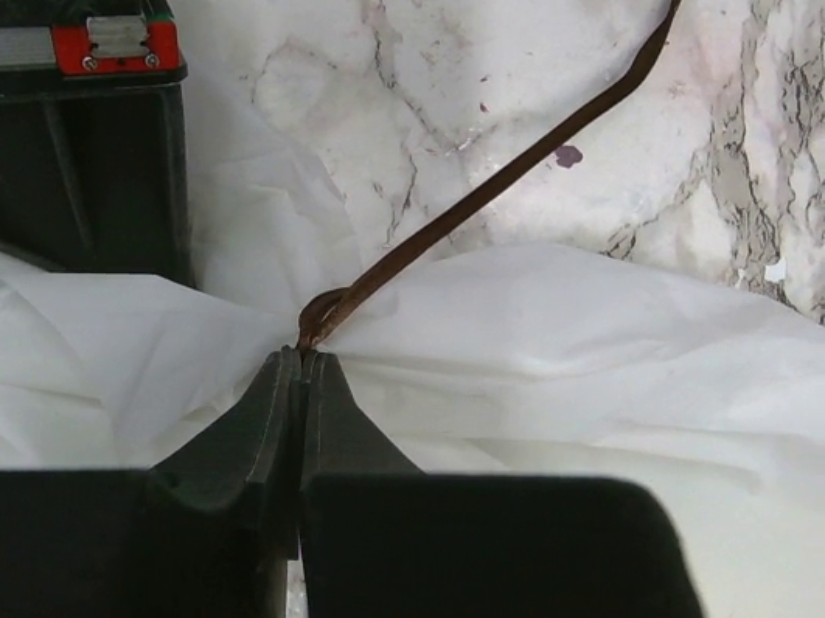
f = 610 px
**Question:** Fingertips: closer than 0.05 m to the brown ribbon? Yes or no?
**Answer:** yes

